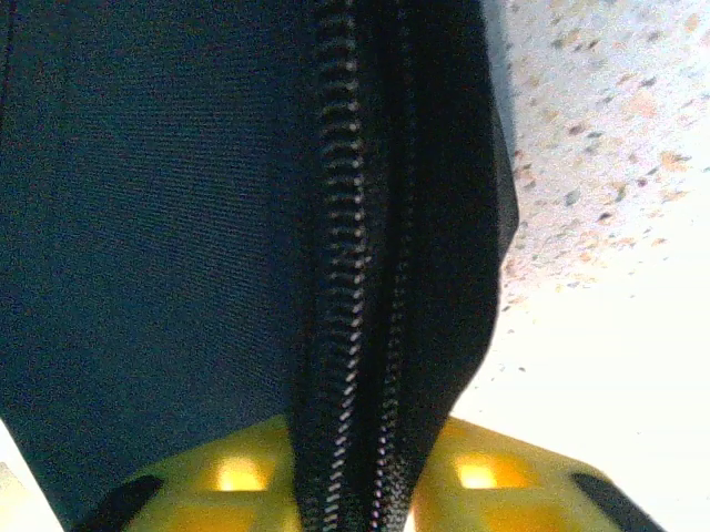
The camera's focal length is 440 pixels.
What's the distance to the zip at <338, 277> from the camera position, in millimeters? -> 66 mm
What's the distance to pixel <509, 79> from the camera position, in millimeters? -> 96 mm
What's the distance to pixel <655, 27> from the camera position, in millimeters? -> 81 mm
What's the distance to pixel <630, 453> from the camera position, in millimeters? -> 115 mm
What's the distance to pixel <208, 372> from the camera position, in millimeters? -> 155 mm
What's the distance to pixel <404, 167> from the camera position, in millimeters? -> 68 mm
